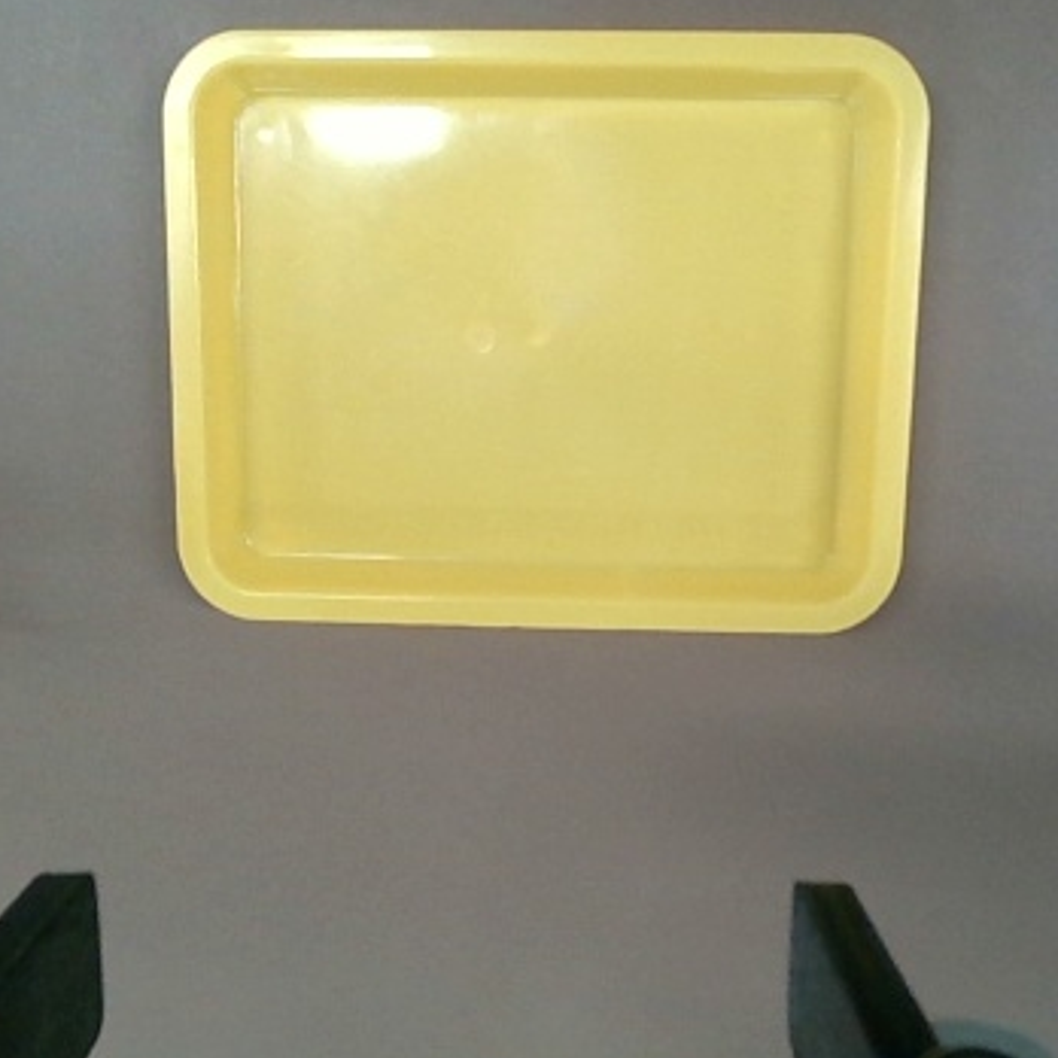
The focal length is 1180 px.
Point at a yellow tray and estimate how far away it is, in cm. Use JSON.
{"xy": [542, 314], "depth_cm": 55.0}
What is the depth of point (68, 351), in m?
0.564
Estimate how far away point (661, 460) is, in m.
0.558
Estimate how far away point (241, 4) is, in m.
0.534
